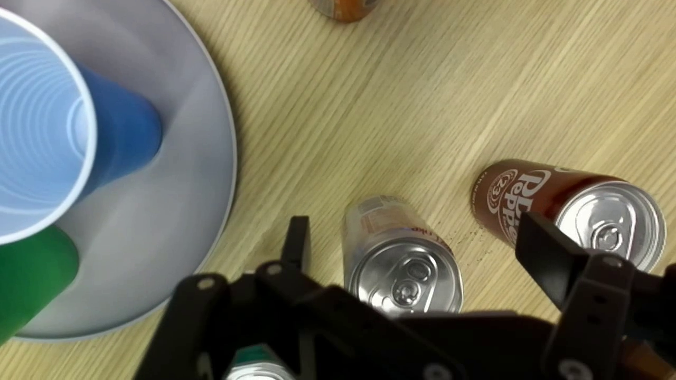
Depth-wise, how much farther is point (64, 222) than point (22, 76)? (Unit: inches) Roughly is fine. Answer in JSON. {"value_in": 3}
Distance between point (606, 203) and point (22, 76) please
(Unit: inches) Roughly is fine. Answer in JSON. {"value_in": 12}
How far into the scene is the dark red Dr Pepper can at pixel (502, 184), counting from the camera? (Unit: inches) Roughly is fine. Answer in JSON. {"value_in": 9}
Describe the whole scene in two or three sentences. A black gripper reaches in from the bottom of the view over a light wood-grain surface with several drink cans on it. On the left, a blue cup and a green object rest on a round gray plate. Some of the cans are only partly in view, at the top edge and behind the gripper.
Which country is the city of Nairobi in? Kenya
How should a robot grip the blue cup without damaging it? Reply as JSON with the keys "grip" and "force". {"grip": "close the fingers around the outside walls, or pinch one side of the rim", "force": "light, since the thin wall could bend"}
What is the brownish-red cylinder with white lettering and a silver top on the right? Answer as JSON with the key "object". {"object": "Dr Pepper can"}
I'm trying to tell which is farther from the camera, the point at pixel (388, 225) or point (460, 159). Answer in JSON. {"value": "point (460, 159)"}
